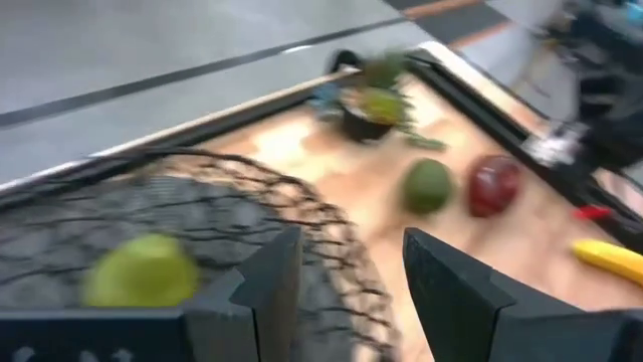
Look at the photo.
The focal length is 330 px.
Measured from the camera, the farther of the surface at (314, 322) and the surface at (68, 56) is the surface at (68, 56).
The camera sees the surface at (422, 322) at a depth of 92 mm.
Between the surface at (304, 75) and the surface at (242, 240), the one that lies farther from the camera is the surface at (304, 75).
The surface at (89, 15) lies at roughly 1820 mm from the camera.
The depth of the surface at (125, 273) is 235 mm.
